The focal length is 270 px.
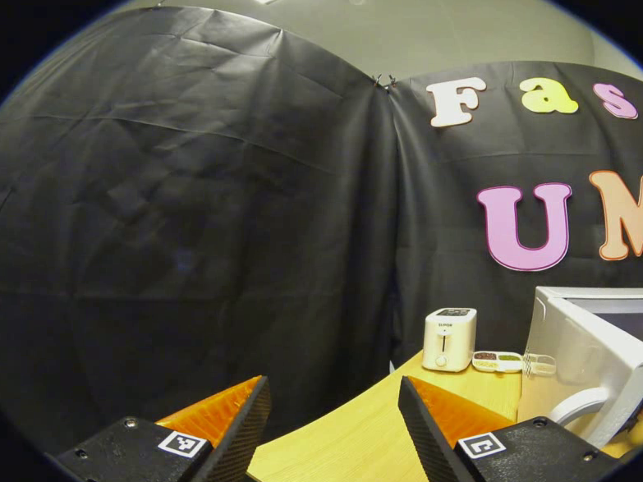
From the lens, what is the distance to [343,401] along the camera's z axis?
2.104 ft

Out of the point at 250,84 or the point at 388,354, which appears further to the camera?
the point at 388,354

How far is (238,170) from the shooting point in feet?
1.67

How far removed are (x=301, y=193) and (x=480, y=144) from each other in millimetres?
669

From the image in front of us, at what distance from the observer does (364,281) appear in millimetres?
767

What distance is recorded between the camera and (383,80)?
111.5cm

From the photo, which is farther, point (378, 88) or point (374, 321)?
point (378, 88)

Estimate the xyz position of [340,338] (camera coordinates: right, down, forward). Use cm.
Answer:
(5.0, 30.0, 66.6)

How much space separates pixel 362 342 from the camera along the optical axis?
739 mm

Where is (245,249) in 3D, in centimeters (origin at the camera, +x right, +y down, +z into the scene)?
(-15.2, 1.7, 50.6)

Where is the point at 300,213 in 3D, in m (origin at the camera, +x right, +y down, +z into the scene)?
(-0.051, -0.073, 0.616)

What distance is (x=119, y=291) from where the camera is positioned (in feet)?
1.07

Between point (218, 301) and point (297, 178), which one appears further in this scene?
point (297, 178)

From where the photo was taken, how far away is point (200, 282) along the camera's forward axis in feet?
1.42

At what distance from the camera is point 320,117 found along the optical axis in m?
0.71

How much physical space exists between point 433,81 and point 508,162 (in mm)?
621

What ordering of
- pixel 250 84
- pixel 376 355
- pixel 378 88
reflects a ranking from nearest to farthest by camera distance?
pixel 250 84 → pixel 376 355 → pixel 378 88

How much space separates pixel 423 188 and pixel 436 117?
1.232ft

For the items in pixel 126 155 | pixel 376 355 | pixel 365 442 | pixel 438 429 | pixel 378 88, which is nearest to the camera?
pixel 438 429

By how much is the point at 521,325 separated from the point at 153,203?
97.6 cm

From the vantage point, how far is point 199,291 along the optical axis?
0.43m

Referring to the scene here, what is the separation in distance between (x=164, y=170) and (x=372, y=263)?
0.63 metres

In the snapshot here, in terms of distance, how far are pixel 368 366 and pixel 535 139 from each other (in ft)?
3.41
